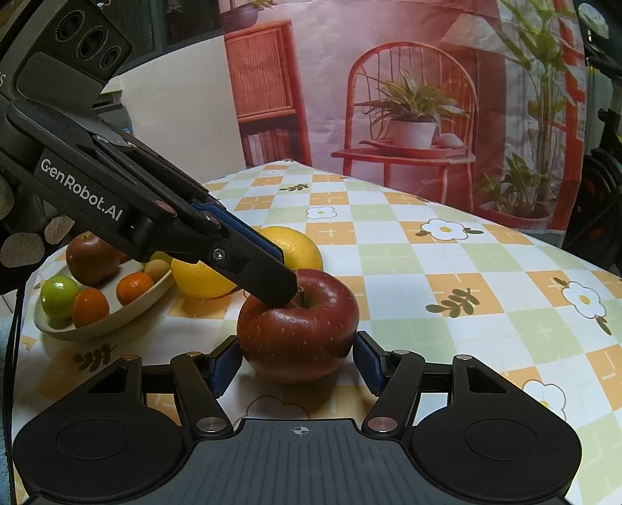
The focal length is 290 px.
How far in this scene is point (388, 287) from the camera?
22.5cm

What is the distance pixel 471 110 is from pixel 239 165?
91.4cm

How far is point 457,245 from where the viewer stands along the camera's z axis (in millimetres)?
266

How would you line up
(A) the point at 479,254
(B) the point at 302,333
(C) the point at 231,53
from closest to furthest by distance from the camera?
(B) the point at 302,333
(A) the point at 479,254
(C) the point at 231,53

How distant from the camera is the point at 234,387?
0.535 feet

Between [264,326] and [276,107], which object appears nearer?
[264,326]

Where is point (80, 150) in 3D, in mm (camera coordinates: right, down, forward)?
(-67, -37, 65)

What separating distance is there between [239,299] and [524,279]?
257 mm

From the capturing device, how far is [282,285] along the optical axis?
0.120m

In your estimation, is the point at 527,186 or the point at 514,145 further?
the point at 527,186

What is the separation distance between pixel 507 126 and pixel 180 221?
0.986 metres

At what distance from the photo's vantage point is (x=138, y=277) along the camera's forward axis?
224 millimetres

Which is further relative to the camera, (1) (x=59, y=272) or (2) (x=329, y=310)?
(1) (x=59, y=272)

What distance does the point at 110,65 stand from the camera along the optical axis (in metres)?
0.114

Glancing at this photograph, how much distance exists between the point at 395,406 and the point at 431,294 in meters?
0.169

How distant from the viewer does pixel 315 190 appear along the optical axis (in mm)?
434

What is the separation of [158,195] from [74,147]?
36 mm

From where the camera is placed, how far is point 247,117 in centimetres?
76.3

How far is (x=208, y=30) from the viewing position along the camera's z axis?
2.975ft

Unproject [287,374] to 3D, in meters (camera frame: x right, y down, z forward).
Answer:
(-0.005, 0.045, 0.123)

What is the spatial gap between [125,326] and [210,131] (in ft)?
3.611

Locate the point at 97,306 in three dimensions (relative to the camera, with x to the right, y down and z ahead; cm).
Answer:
(-16.8, 2.9, 20.0)

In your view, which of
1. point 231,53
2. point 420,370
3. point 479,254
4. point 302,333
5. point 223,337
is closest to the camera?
point 420,370
